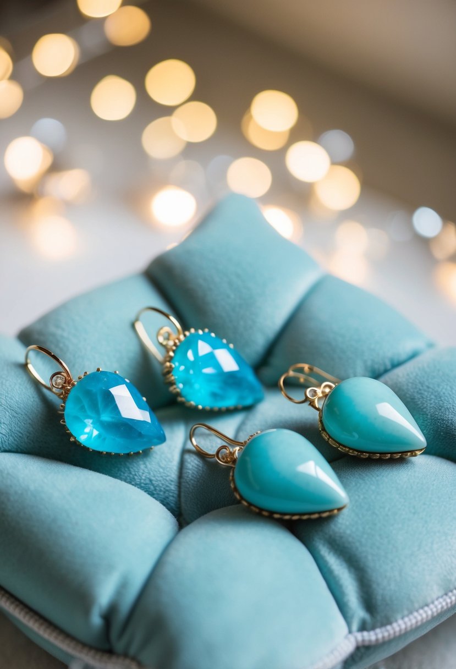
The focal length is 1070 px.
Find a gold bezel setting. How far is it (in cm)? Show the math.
Pixel: (280, 514)
Opposite edges: (233, 493), (336, 514)
Apparent size = sqrt((336 - 233)**2 + (514 - 493)**2) = 105 px
True size ~ 2.3 cm
Depth = focal length * true size / apparent size = 1070 * 2.3 / 105 = 23.4 cm
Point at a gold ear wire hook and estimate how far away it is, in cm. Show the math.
Pixel: (304, 379)
Opposite edges: (279, 384), (339, 378)
Apparent size = sqrt((339 - 279)**2 + (384 - 378)**2) = 60 px
True size ~ 1.6 cm
Depth = focal length * true size / apparent size = 1070 * 1.6 / 60 = 28.5 cm
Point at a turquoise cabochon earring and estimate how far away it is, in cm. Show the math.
Pixel: (278, 473)
Opposite edges: (190, 433), (346, 504)
Apparent size = sqrt((346 - 190)**2 + (504 - 433)**2) = 171 px
True size ~ 3.8 cm
Depth = focal length * true size / apparent size = 1070 * 3.8 / 171 = 23.8 cm
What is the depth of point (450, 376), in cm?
26.5
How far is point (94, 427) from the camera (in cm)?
25.5
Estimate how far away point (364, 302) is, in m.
0.291
